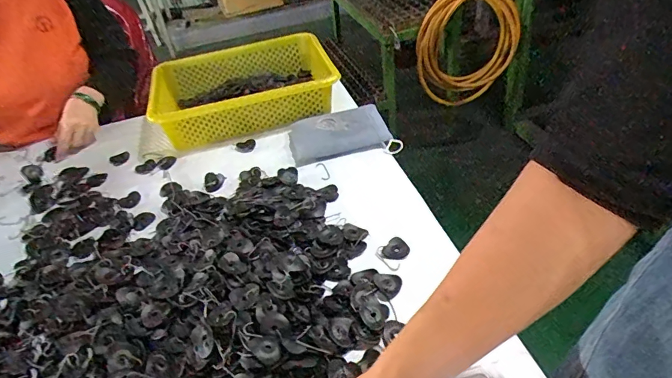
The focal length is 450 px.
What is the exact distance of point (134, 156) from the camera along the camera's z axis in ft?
2.79

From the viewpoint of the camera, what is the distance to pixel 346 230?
2.075ft

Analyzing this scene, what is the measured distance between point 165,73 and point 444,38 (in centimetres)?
98.4

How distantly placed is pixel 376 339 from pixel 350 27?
5.887 feet

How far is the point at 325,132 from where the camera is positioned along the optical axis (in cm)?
80.1

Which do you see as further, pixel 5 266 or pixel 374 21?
pixel 374 21

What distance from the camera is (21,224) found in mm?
714

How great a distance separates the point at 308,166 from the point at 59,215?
1.322 ft

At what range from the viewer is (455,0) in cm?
148.4

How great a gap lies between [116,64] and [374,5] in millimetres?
1422

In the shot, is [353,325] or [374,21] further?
[374,21]

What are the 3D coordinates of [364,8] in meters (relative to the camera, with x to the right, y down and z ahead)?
(0.134, -0.846, 2.103)

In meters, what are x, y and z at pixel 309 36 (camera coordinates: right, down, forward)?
(-0.062, -0.351, 1.031)

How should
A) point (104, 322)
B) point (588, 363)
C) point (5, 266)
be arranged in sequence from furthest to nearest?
point (5, 266)
point (104, 322)
point (588, 363)

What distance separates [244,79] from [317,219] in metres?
0.52

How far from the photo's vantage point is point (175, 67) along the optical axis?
96.2 centimetres

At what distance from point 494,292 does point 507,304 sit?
0.01 m

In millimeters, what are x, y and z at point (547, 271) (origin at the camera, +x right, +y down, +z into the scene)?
(142, 56, 301)

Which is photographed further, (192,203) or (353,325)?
(192,203)

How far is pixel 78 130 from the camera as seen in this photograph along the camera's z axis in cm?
86.4

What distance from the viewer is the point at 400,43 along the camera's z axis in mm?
1538

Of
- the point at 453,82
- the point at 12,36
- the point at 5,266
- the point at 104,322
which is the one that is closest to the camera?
the point at 104,322

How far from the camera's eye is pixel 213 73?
1.01m
